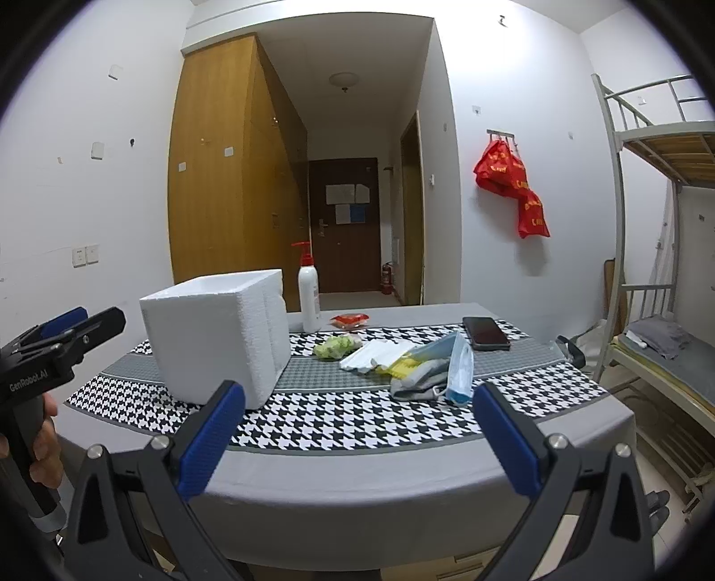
What's the depth of pixel (245, 481) in this frame (m)? Answer: 0.212 m
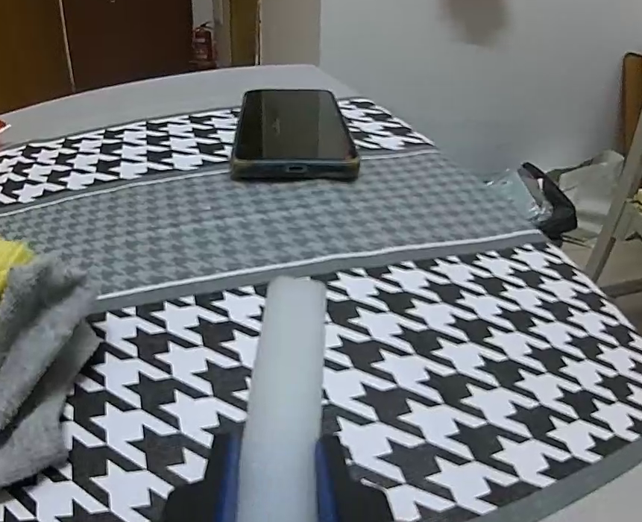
What's the depth of pixel (358, 373) in this frame (m)? Answer: 0.153 m
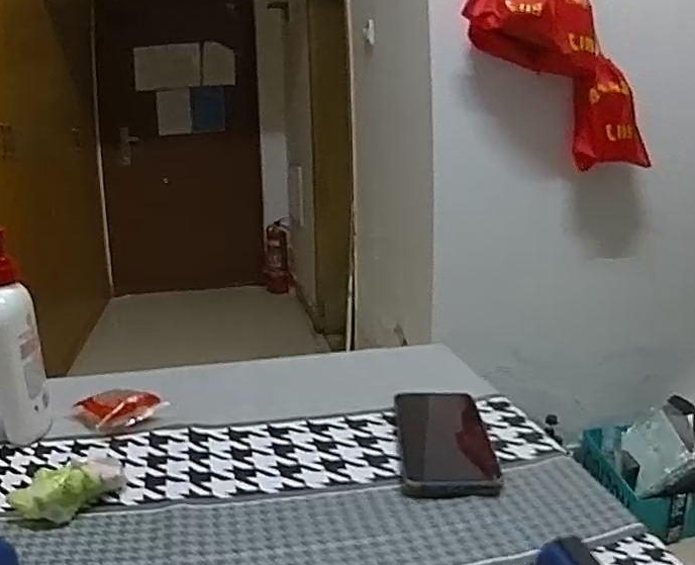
What's the depth of pixel (30, 42) in this frame (m)? Answer: 2.249 m
